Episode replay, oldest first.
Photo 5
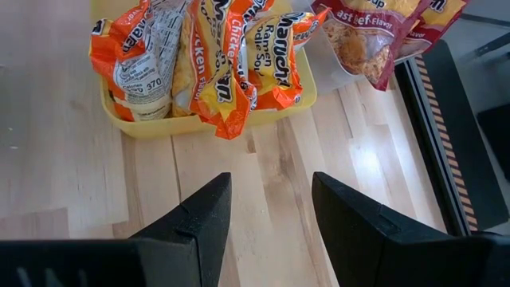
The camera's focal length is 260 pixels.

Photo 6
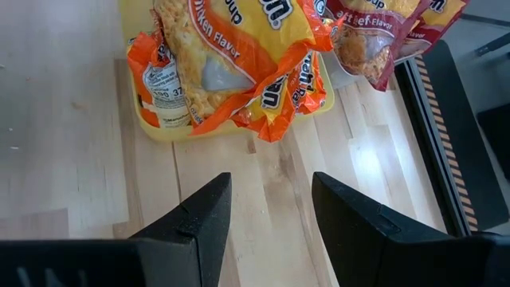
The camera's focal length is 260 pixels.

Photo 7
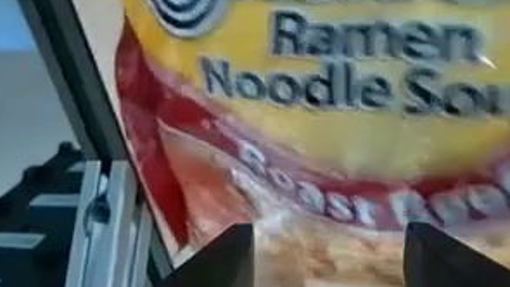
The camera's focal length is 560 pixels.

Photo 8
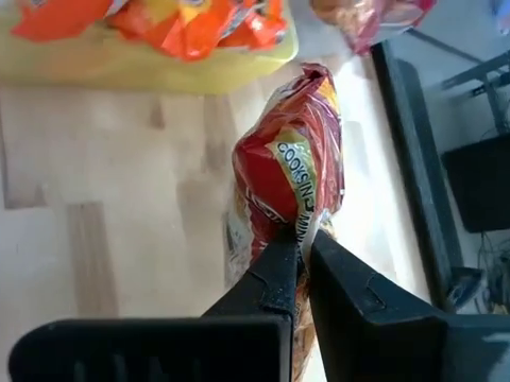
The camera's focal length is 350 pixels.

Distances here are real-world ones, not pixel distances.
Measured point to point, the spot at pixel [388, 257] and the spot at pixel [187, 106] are 0.238m apart.
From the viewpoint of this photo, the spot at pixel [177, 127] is 0.233m away.
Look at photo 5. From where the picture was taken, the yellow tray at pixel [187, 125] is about 0.221m away.
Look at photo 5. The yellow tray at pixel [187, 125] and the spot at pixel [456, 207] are 0.391m apart.
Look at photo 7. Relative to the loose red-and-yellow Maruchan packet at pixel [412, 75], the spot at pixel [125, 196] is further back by 0.068m.
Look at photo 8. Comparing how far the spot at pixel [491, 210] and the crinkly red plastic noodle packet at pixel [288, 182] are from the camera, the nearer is the crinkly red plastic noodle packet at pixel [288, 182].
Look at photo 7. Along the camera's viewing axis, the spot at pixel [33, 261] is 0.337m out.
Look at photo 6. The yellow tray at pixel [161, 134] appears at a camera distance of 0.216m.
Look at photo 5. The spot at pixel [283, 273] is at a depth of 0.259m.
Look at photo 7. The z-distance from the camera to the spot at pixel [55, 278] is 0.318m.
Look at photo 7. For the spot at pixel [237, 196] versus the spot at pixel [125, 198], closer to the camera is the spot at pixel [237, 196].
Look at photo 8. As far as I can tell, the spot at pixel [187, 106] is 0.241m from the camera.
